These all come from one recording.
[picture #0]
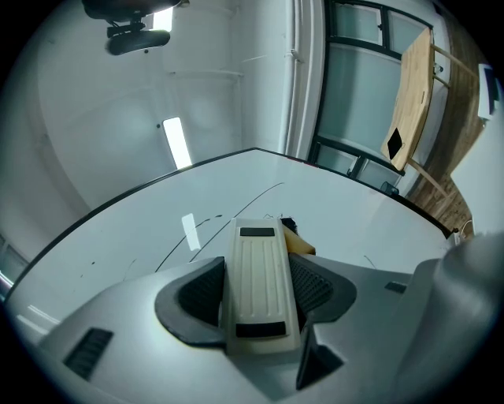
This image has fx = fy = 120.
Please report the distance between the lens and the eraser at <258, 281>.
The eraser at <258, 281> sits about 7cm away.
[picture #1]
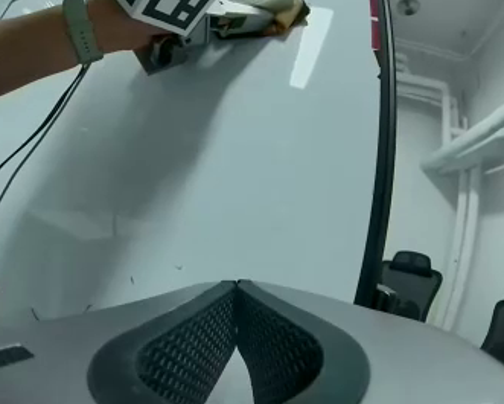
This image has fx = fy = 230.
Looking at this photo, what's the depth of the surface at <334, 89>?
Its depth is about 25cm.
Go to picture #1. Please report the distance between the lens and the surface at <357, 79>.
Close to 24cm.
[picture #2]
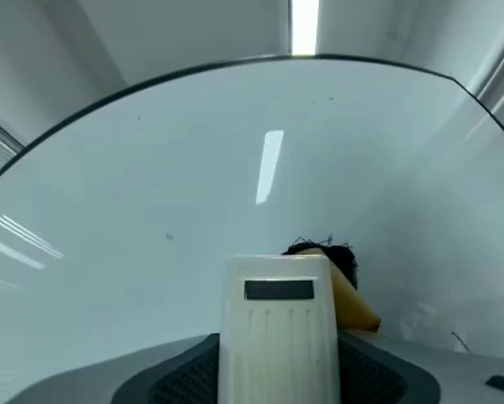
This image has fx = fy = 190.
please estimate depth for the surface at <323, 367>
Depth: 6cm.
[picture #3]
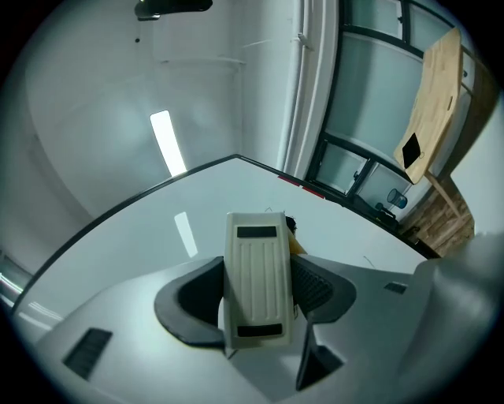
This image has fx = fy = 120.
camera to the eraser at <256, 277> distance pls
Around 7cm.
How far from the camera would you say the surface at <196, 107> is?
Roughly 153cm.
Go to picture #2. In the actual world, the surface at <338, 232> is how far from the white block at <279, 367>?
Around 10cm, point to point.
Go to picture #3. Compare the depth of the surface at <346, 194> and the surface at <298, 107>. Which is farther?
The surface at <346, 194>, by depth.
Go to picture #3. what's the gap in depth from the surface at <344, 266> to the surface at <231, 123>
The gap is 205cm.
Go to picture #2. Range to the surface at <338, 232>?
Estimated at 13cm.
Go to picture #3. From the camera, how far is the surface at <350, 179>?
Its depth is about 186cm.
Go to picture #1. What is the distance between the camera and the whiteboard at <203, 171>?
Estimated at 26cm.
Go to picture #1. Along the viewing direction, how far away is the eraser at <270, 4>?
About 23cm from the camera.
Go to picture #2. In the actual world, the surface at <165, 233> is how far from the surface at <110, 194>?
Somewhere around 8cm.
